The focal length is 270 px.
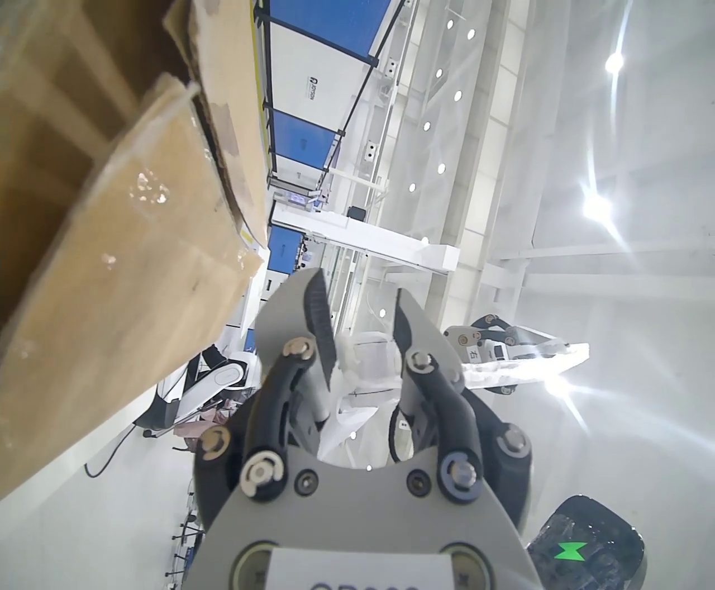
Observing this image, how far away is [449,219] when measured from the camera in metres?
8.800

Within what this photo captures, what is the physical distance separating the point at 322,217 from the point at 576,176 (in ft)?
22.428

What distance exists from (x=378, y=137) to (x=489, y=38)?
185.28 inches

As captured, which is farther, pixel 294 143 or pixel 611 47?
pixel 611 47

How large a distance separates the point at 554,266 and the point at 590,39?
6.401 meters

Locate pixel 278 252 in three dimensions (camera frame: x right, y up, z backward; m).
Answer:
(-2.627, 1.305, -8.127)

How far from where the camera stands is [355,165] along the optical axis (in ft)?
29.479

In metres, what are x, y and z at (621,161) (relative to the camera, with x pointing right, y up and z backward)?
(5.912, 3.097, -5.665)

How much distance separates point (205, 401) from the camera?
1.787 m

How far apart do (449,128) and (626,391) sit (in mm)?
8810

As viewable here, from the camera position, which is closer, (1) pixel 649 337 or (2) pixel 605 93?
(1) pixel 649 337

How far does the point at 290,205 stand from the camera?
7293 mm

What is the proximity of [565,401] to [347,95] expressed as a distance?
730.0cm

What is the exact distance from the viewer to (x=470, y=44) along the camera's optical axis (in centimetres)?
830.9

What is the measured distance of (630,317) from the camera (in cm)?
506.0

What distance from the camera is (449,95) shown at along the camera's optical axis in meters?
8.924

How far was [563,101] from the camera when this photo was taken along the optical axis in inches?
281.29

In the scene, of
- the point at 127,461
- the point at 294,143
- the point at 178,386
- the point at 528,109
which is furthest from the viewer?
the point at 528,109

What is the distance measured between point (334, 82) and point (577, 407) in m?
7.481

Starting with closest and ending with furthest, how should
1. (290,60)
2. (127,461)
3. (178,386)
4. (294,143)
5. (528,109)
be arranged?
(178,386) < (127,461) < (290,60) < (294,143) < (528,109)

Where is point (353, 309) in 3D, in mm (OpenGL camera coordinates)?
(-429, -601, -11158)

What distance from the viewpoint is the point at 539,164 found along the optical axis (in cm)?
764.3

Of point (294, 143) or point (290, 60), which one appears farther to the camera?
point (294, 143)
